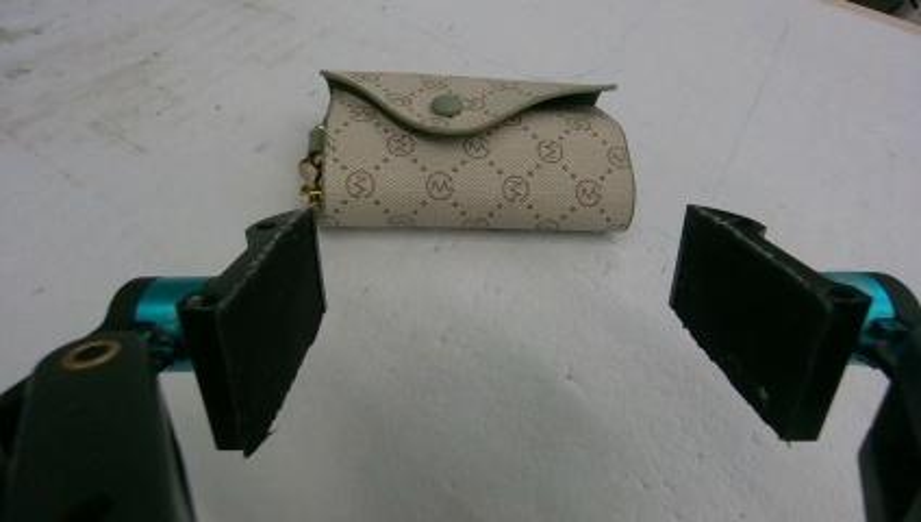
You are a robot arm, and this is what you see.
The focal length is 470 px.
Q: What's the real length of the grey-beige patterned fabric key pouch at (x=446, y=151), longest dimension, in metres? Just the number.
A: 0.106
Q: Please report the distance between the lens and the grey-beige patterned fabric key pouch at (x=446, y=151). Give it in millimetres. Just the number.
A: 147
